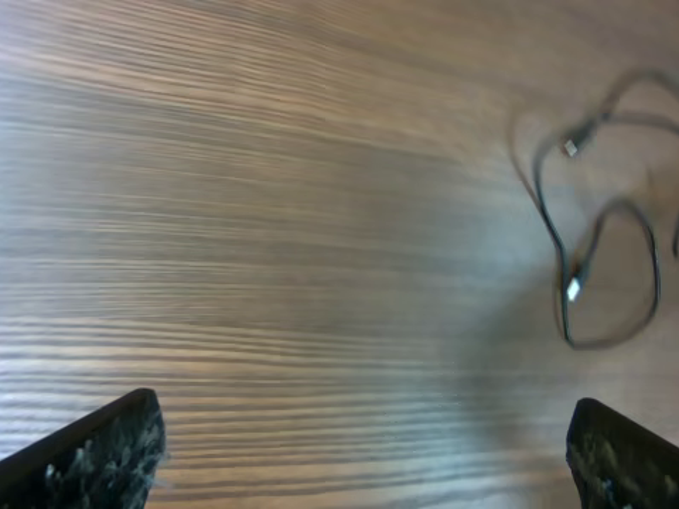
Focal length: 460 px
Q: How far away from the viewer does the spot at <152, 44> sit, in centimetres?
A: 24.1 cm.
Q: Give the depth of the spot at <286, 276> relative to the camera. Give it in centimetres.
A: 28.5 cm.
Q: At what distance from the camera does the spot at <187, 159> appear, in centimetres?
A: 25.6 cm.
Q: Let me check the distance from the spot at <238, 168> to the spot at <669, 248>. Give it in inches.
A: 14.6 in.
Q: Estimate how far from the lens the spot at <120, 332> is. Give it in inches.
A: 10.4 in.
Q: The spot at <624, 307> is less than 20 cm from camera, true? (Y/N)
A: N.
